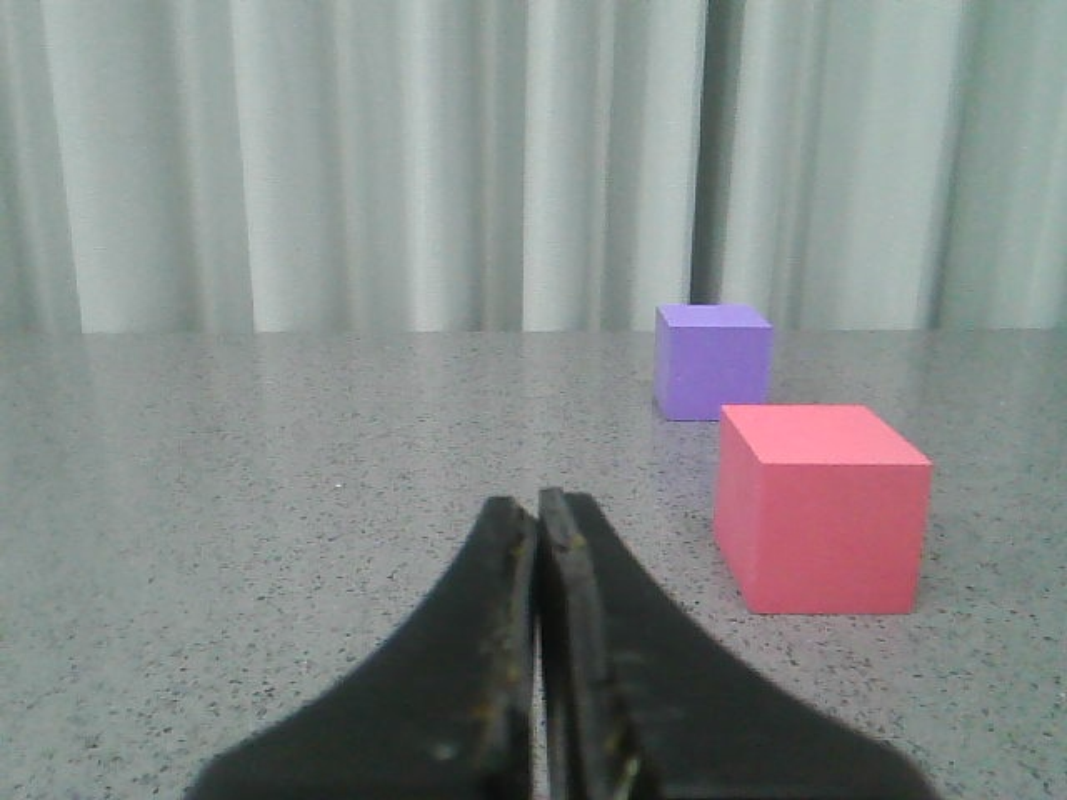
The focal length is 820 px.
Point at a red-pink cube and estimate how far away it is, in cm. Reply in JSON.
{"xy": [824, 490], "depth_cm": 28.7}
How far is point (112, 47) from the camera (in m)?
0.65
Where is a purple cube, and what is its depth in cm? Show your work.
Location: (712, 349)
Edges: (713, 305), (713, 419)
Apparent size = 419 - 305 = 114 px
Real size ≈ 7.2 cm
Depth = focal length · real size / apparent size = 820 · 7.2 / 114 = 51.8 cm
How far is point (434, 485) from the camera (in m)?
0.40
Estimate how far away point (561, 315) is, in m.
0.72
